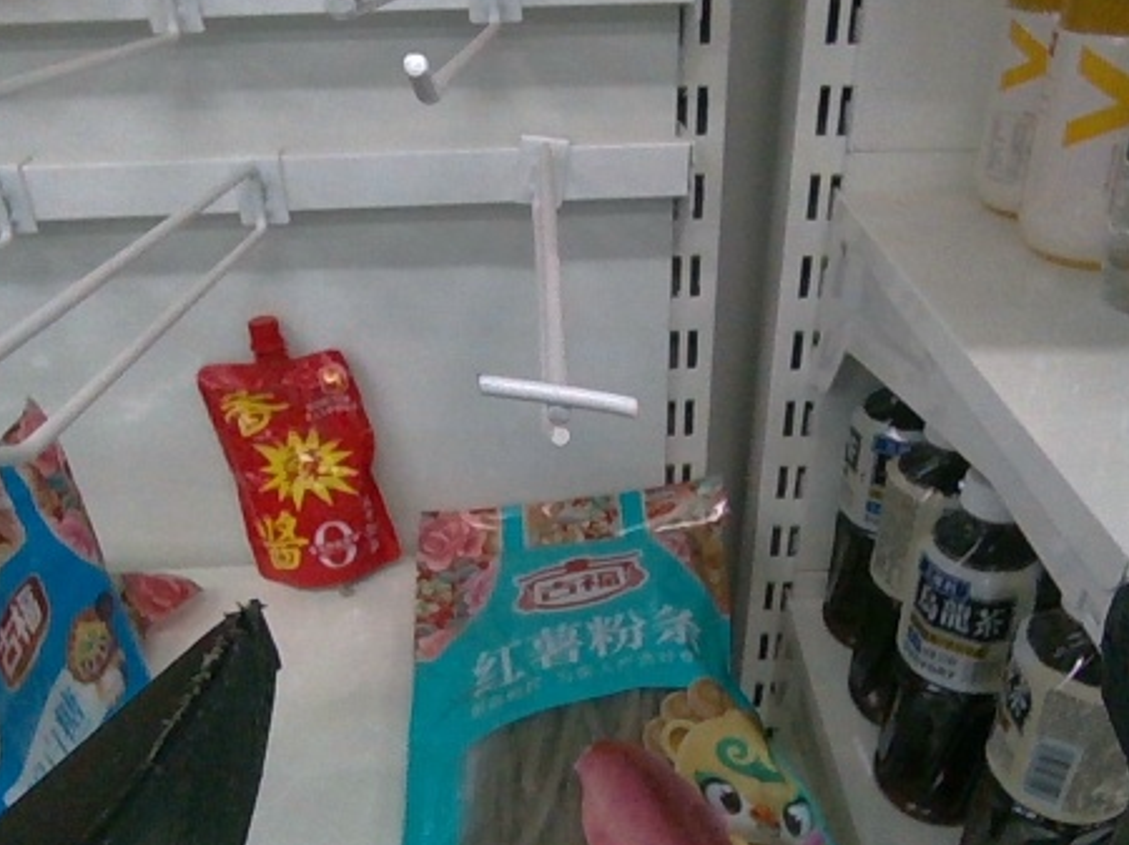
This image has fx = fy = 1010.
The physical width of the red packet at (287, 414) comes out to 87 mm.
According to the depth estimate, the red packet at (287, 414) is 602 mm from the camera.
